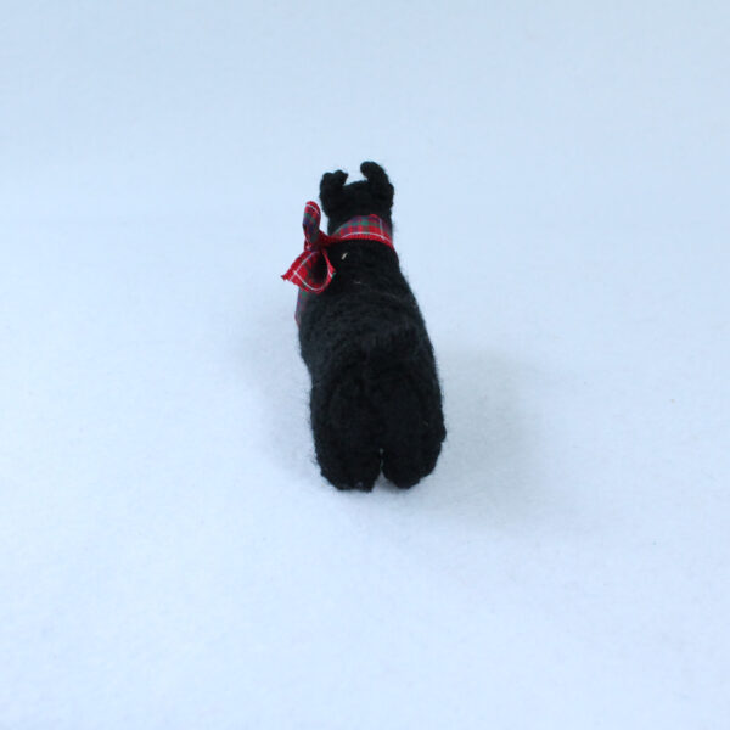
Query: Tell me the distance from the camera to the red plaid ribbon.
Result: 427mm
